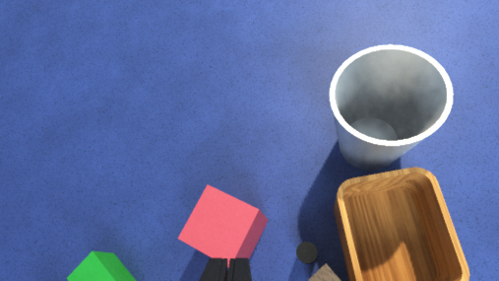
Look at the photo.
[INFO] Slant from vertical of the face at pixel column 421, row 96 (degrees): 8
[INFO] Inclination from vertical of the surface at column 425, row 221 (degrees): 1
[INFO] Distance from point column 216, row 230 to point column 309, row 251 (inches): 2.8
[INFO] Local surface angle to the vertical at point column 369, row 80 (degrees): 8
